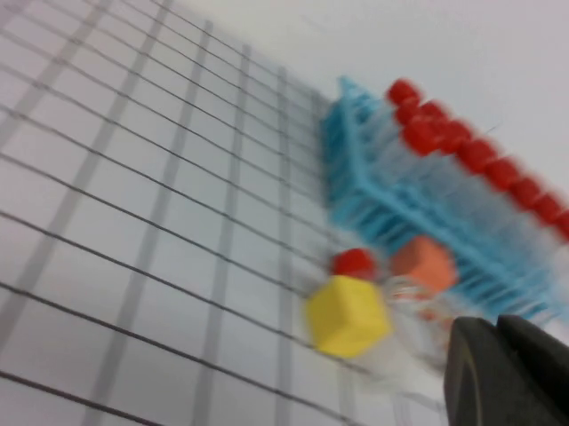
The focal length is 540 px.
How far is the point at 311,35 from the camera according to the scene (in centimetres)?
60.9

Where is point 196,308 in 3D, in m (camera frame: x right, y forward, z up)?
(-0.048, 0.292, -0.048)

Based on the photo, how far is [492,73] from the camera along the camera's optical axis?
0.643 meters

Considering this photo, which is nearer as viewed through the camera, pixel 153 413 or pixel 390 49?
pixel 153 413

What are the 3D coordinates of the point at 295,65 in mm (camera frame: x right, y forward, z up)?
(11, 629, 179)

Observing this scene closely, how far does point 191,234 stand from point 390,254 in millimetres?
205

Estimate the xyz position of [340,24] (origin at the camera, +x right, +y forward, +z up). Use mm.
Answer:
(60, 603, 216)

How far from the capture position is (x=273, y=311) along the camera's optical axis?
1.079 ft

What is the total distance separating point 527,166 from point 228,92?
0.440 meters

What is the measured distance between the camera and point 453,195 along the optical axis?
476mm

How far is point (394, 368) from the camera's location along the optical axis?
0.368 meters

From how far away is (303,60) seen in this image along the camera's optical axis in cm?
62.6

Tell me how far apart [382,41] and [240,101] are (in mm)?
210

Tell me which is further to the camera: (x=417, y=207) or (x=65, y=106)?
(x=417, y=207)

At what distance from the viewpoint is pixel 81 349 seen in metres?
0.236

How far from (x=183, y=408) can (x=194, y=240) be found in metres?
0.110

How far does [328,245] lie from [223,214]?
98 mm

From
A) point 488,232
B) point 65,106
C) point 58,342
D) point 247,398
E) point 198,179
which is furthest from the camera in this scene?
point 488,232

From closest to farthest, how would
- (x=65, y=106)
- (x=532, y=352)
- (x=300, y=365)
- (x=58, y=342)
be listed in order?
(x=532, y=352)
(x=58, y=342)
(x=300, y=365)
(x=65, y=106)

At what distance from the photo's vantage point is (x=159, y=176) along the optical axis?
0.352 m

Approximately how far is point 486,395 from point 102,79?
374 mm

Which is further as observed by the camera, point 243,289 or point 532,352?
point 243,289

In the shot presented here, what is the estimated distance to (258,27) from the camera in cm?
60.2
